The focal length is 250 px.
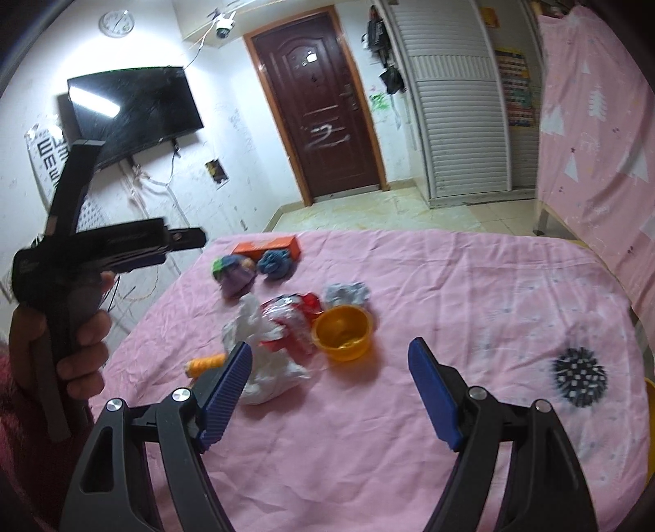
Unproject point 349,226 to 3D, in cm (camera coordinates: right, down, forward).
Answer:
(16.6, -43.9, 201.3)

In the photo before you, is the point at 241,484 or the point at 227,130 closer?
the point at 241,484

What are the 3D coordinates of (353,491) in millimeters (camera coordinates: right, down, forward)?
(13, 113, 99)

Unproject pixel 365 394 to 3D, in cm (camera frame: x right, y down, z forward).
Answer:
(2.3, 7.3, 14.7)

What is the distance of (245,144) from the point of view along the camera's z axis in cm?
202.6

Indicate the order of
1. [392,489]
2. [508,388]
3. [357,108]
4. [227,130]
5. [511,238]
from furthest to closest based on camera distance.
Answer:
[357,108]
[227,130]
[511,238]
[508,388]
[392,489]

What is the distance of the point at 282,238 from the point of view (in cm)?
30.5

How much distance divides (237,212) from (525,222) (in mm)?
2208

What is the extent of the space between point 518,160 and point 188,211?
2509mm

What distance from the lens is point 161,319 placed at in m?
0.287

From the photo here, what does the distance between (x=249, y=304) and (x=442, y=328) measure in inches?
5.42

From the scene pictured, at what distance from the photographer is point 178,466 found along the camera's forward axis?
41 millimetres

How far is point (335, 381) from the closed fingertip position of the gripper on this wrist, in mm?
46

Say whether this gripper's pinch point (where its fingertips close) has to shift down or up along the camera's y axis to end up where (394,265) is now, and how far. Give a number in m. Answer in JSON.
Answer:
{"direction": "up", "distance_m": 0.050}

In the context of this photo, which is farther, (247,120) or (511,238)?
(247,120)

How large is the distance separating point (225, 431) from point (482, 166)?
2.157 m

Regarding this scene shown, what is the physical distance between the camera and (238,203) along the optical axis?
6.157 ft

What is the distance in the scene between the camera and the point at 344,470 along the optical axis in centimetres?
11.1

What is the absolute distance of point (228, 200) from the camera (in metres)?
1.739

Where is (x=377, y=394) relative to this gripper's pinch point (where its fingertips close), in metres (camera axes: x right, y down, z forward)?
(0.029, 0.036, 0.016)

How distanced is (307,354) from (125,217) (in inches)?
47.52

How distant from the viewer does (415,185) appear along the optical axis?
7.465ft

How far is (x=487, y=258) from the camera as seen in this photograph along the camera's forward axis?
0.203m

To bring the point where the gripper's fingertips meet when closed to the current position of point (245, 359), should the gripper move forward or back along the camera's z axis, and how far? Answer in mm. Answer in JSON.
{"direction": "back", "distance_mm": 20}

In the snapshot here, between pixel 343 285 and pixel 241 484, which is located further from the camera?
pixel 343 285

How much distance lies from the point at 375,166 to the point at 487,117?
4.057 ft

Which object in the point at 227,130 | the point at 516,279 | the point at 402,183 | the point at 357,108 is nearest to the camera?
the point at 516,279
